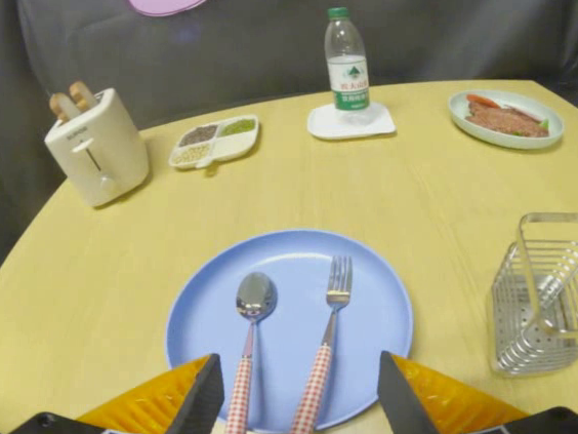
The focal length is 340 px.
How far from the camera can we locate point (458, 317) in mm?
243

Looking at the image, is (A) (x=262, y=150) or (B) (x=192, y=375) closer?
(B) (x=192, y=375)

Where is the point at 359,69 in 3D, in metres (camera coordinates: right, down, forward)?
(0.107, -0.268, 0.475)

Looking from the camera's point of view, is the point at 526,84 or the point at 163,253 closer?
the point at 163,253

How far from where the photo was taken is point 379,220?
35.6 cm

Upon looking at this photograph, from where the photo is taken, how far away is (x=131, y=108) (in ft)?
2.63

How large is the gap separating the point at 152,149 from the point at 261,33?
386mm

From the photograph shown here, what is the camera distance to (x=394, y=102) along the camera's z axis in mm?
600

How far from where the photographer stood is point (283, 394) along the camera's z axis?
22.2cm

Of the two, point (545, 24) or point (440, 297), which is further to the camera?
point (545, 24)

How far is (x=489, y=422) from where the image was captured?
0.07 meters

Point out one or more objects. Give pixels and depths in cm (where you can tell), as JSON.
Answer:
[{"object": "wire cutlery holder", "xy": [560, 293]}, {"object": "plate", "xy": [289, 326], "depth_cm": 27.1}, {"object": "toaster", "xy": [95, 146], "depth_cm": 42.6}, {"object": "spoon", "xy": [249, 351], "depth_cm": 24.5}]

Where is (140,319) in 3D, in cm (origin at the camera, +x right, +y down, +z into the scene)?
(-15.1, 11.6, 30.1)

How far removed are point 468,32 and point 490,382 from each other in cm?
79.7

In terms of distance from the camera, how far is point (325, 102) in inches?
26.17

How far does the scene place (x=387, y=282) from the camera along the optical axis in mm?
274

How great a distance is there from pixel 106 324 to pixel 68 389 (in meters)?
0.10

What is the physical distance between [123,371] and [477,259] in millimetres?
359
